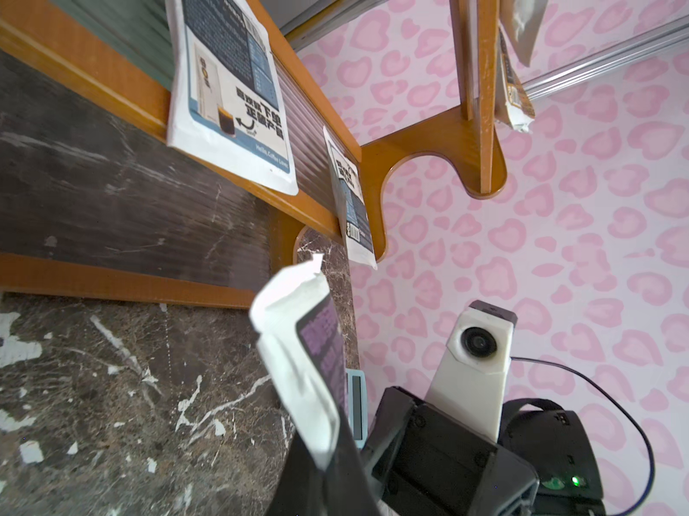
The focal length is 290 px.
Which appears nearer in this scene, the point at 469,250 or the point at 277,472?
the point at 277,472

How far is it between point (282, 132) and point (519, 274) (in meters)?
0.64

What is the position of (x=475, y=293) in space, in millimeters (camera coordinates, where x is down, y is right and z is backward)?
(76, 295, -682)

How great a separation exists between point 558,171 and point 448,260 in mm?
284

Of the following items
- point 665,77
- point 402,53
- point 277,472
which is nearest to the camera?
point 277,472

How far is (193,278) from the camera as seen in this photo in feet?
0.95

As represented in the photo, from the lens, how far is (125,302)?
0.23 metres

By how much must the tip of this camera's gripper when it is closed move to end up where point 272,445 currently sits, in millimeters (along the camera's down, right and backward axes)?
(170, -84, -262)

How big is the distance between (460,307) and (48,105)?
0.72 meters

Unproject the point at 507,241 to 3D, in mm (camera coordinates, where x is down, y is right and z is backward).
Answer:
(-35, 360, -676)

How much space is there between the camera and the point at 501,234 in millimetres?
683

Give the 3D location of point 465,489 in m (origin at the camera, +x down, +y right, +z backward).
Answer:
(0.129, 0.071, -0.178)

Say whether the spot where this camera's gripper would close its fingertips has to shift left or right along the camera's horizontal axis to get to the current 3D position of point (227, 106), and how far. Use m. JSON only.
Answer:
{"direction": "left", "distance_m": 0.053}

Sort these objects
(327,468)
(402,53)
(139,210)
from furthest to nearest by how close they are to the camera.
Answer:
(402,53) > (139,210) > (327,468)

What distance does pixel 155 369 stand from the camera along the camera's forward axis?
243 mm

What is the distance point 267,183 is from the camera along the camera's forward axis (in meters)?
0.17

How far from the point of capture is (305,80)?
0.27 metres

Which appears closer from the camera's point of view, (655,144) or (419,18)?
(419,18)

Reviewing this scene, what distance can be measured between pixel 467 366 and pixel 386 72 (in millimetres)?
601

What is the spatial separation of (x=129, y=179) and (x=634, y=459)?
856mm

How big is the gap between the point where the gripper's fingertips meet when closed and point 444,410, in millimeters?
139

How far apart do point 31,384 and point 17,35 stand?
19.7 centimetres

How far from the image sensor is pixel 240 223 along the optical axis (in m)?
0.37

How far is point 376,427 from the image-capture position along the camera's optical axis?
19.2 cm

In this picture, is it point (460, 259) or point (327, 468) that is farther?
point (460, 259)

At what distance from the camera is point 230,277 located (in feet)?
1.10

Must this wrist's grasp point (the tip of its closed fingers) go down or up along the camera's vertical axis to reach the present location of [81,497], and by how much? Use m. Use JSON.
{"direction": "down", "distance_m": 0.102}
